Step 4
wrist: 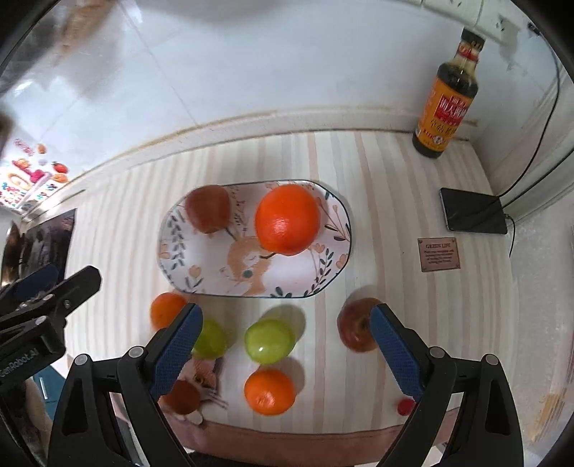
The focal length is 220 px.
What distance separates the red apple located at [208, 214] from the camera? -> about 10.7 inches
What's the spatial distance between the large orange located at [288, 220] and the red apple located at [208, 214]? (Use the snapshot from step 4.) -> about 4.3 inches
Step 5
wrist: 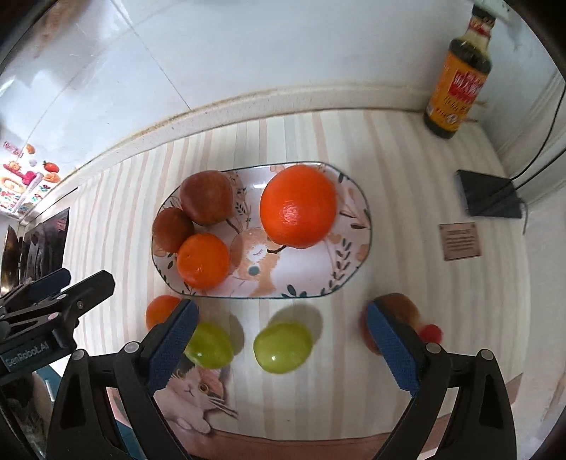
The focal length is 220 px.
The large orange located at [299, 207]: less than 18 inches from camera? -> yes
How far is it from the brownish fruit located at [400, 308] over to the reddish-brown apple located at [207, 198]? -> about 9.0 inches
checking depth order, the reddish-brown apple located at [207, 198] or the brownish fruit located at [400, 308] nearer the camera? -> the brownish fruit
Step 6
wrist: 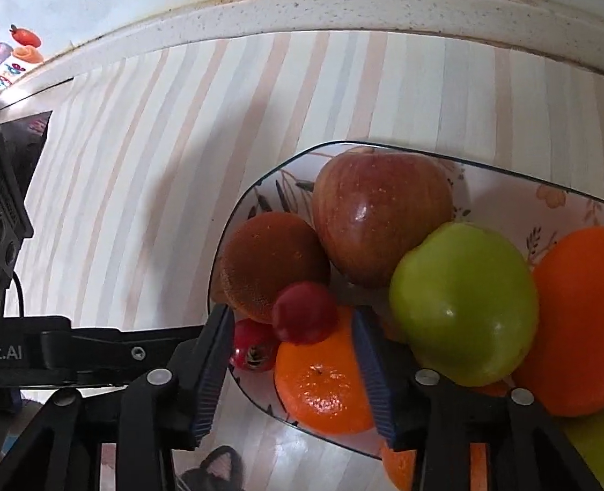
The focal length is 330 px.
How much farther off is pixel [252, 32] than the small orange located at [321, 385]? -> about 4.7 inches
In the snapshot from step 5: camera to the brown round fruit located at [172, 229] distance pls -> about 9.1 inches
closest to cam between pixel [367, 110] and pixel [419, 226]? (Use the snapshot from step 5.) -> pixel [419, 226]
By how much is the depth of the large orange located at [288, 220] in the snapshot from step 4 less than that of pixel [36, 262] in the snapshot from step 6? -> 3.4 inches
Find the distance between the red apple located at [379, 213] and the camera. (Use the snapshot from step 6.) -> about 4.9 inches
